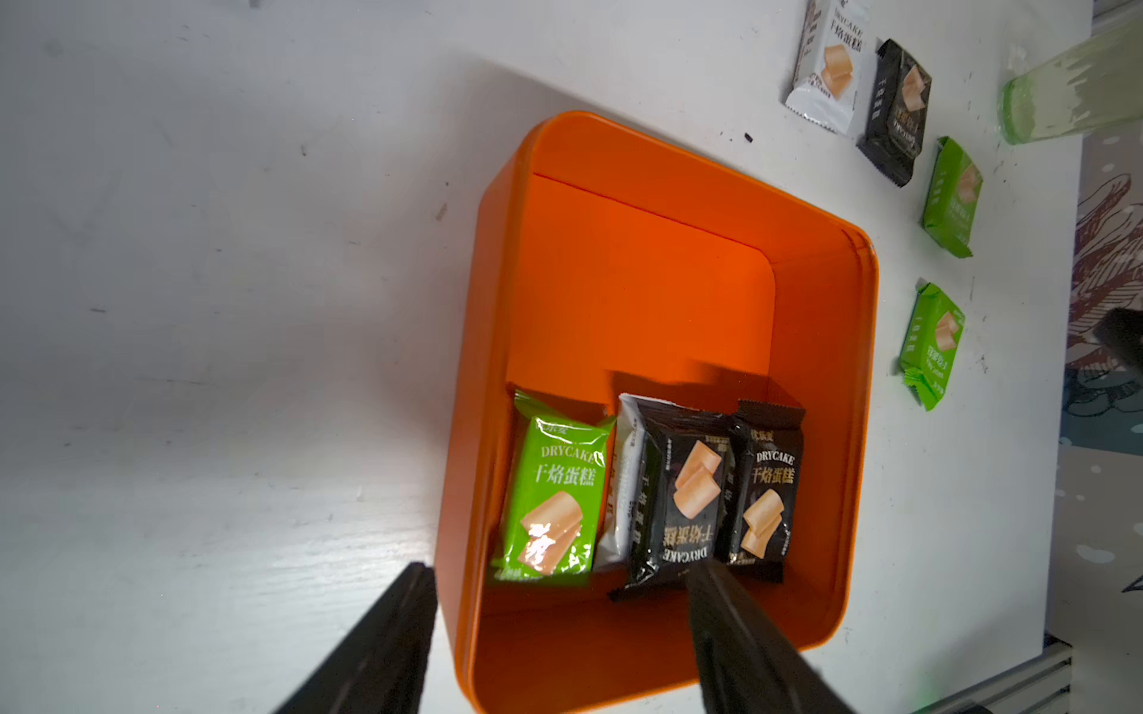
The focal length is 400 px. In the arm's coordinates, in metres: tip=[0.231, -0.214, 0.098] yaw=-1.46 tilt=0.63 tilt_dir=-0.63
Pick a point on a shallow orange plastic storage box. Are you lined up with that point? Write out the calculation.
Shallow orange plastic storage box: at (652, 271)
Spot straight below the gripper: (476, 470)
Gap right in the picture ≈ 0.091 m
Gap up in the picture ≈ 0.086 m
Picture right, in the arm's axes = (cos(yaw), sin(yaw)) = (cos(-1.46), sin(-1.46)) = (0.111, -0.994)
Picture up, in the arm's axes = (-sin(yaw), cos(yaw)) = (0.994, 0.111)
Move = gap right × picture right + gap up × picture up = 0.091 × (0.111, -0.994) + 0.086 × (0.994, 0.111) = (0.096, -0.081) m
Target = tip + move = (0.231, -0.214) + (0.096, -0.081) = (0.327, -0.295) m
Length of the move = √(0.096² + (-0.081)²) = 0.126 m
Lined up (within 0.02 m)? 0.126 ≥ 0.02, so no
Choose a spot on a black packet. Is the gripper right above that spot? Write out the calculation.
Black packet: at (890, 142)
Spot straight below the gripper: (476, 470)
Gap right in the picture ≈ 0.282 m
Gap up in the picture ≈ 0.180 m
Picture right, in the arm's axes = (cos(yaw), sin(yaw)) = (cos(-1.46), sin(-1.46)) = (0.111, -0.994)
Picture up, in the arm's axes = (-sin(yaw), cos(yaw)) = (0.994, 0.111)
Move = gap right × picture right + gap up × picture up = 0.282 × (0.111, -0.994) + 0.180 × (0.994, 0.111) = (0.210, -0.260) m
Target = tip + move = (0.231, -0.214) + (0.210, -0.260) = (0.441, -0.474) m
Length of the move = √(0.210² + (-0.260)²) = 0.334 m
Lined up (within 0.02 m)? 0.334 ≥ 0.02, so no
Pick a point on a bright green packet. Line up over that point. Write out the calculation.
Bright green packet: at (954, 189)
Spot straight below the gripper: (476, 470)
Gap right in the picture ≈ 0.367 m
Gap up in the picture ≈ 0.161 m
Picture right, in the arm's axes = (cos(yaw), sin(yaw)) = (cos(-1.46), sin(-1.46)) = (0.111, -0.994)
Picture up, in the arm's axes = (-sin(yaw), cos(yaw)) = (0.994, 0.111)
Move = gap right × picture right + gap up × picture up = 0.367 × (0.111, -0.994) + 0.161 × (0.994, 0.111) = (0.201, -0.347) m
Target = tip + move = (0.231, -0.214) + (0.201, -0.347) = (0.432, -0.561) m
Length of the move = √(0.201² + (-0.347)²) = 0.401 m
Lined up to begin with (within 0.02 m)? 0.401 ≥ 0.02, so no
